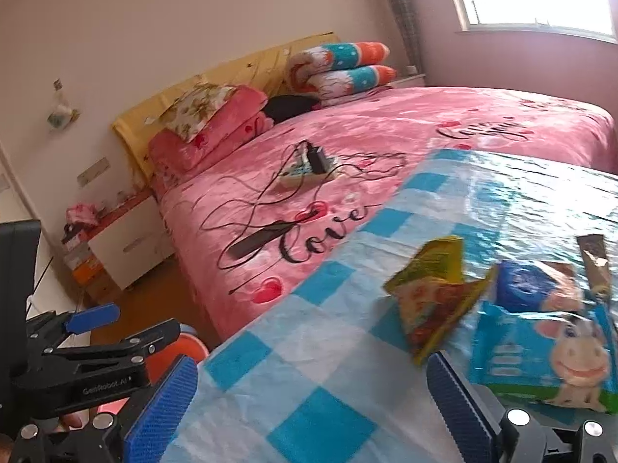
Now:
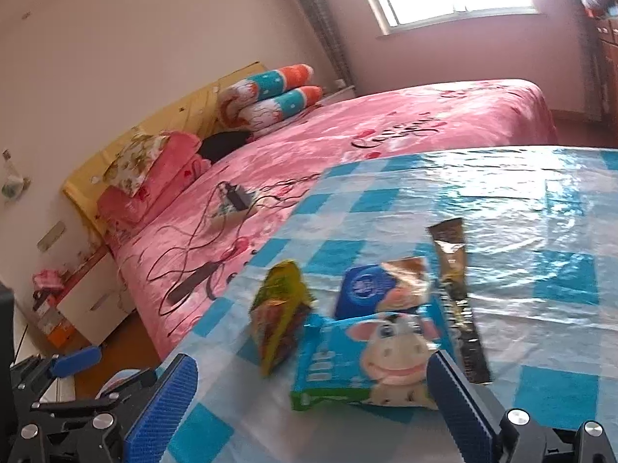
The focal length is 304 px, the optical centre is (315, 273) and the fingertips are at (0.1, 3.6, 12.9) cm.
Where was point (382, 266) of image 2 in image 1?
[537, 264]
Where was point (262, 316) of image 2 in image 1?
[427, 294]
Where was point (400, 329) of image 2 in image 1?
[581, 331]
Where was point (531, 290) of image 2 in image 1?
out of view
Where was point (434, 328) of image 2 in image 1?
[603, 334]
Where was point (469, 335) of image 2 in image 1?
out of view
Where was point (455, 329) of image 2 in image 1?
[614, 339]
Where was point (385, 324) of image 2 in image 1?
[567, 324]
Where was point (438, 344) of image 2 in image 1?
[607, 350]
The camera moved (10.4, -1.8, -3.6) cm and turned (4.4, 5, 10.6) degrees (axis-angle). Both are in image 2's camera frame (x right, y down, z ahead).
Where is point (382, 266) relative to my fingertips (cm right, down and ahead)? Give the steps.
Match in image 1: (537, 264)
Lens distortion: too large to triangulate
Estimated depth ≈ 24.9 cm
Right of the camera = (x - centre x) · depth / focal length = (382 - 315) · 24.9 / 304 = 5.5 cm
Down from the camera = (y - centre y) · depth / focal length = (266 - 273) · 24.9 / 304 = -0.6 cm
From the fingertips = (right, down, depth) - fingertips = (5.5, -0.6, 24.9) - (0.1, 3.6, 12.9) = (5.4, -4.2, 12.0) cm
Between the fingers? no
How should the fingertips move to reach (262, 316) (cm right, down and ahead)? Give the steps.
Match in image 1: (427, 294)
Lens distortion: small
Without the rotation = (427, 294) rotated by (-4.4, -5, -10.6) degrees = (402, 298)
Parallax in x = 402 - 262 = 140 px
Pixels from centre = 402 - 315 = 87 px
Depth = (focal length · move right - pixels from centre · move ahead) / parallax = (304 · 10.4 - 87 · (-3.6)) / 140 = (3161.6 - (-313.2)) / 140 = 3474.8 / 140 = 24.8 cm
Right of the camera = (x - centre x) · depth / focal length = (262 - 315) · 24.8 / 304 = -4.3 cm
Down from the camera = (y - centre y) · depth / focal length = (316 - 273) · 24.8 / 304 = 3.5 cm
From the fingertips = (right, down, depth) - fingertips = (-4.3, 3.5, 24.8) - (0.1, 3.6, 12.9) = (-4.4, -0.1, 11.9) cm
Between the fingers? no
